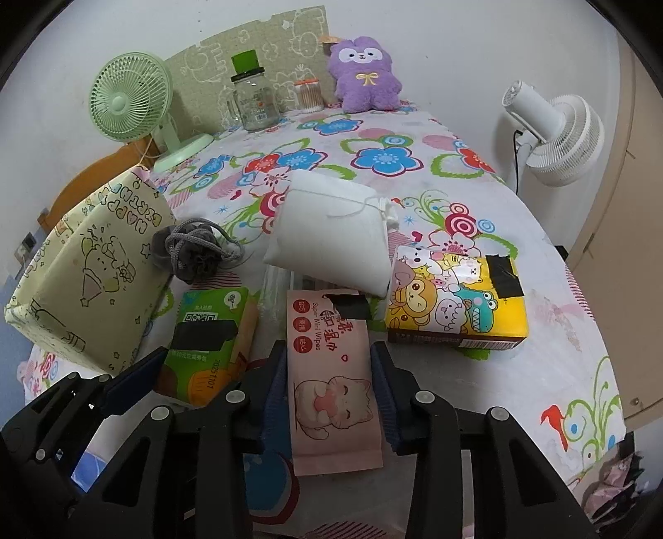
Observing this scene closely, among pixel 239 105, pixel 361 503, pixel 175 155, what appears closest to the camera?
pixel 361 503

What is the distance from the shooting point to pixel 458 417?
0.227 ft

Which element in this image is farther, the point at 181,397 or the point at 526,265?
the point at 526,265

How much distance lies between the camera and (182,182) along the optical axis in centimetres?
36.1

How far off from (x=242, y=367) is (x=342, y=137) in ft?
1.103

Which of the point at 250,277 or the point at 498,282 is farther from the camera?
the point at 250,277

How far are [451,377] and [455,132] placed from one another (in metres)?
0.717

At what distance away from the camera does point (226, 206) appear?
0.259 metres

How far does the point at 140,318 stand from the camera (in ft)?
0.528

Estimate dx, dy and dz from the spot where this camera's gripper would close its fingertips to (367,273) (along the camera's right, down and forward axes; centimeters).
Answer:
(1.9, -4.2, 0.6)

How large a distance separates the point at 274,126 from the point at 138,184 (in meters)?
0.392

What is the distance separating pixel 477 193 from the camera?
0.202 meters

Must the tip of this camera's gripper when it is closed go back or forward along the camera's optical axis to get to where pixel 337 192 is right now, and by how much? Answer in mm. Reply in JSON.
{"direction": "forward", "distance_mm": 28}

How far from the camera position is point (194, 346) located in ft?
0.396

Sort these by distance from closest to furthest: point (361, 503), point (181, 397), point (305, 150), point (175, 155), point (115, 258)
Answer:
point (361, 503) < point (181, 397) < point (115, 258) < point (305, 150) < point (175, 155)

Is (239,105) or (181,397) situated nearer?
(181,397)

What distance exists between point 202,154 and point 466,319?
1.839ft

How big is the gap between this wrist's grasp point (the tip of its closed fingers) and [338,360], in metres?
0.018

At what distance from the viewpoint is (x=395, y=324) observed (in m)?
0.116

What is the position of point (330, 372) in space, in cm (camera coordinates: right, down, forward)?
(0.0, 3.9, 10.9)

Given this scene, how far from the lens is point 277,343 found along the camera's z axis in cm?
11.5

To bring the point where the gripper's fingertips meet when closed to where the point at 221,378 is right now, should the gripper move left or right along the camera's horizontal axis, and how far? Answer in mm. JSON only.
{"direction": "left", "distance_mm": 54}

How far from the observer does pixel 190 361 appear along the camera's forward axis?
11.5cm

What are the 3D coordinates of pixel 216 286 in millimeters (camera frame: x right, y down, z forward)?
(-87, 2, 182)

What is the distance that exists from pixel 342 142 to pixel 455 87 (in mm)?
469

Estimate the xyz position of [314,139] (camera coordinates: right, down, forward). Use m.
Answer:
(-0.023, -0.222, 0.346)

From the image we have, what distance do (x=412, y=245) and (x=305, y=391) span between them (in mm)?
122
